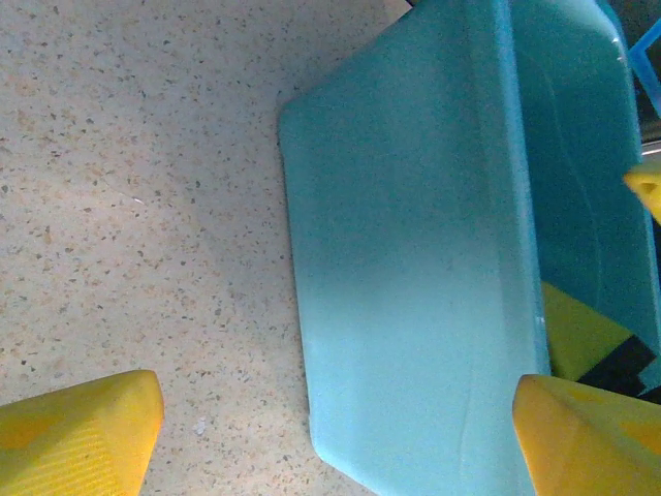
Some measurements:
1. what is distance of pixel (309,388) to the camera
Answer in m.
0.291 meters
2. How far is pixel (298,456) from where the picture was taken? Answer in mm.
292 millimeters
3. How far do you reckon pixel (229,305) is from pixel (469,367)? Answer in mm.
156 millimeters
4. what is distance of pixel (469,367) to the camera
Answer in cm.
18.1 centimeters
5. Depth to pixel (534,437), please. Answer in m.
0.085 meters
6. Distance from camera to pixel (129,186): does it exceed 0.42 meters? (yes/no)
No
